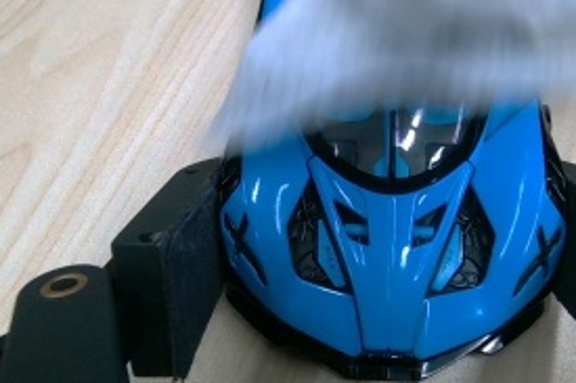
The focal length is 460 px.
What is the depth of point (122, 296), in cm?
6.1
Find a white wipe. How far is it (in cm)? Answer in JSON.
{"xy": [438, 13], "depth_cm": 7.6}
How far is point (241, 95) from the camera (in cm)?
7.4
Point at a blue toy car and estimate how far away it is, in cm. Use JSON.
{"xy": [392, 214], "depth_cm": 7.3}
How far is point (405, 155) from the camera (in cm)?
7.5
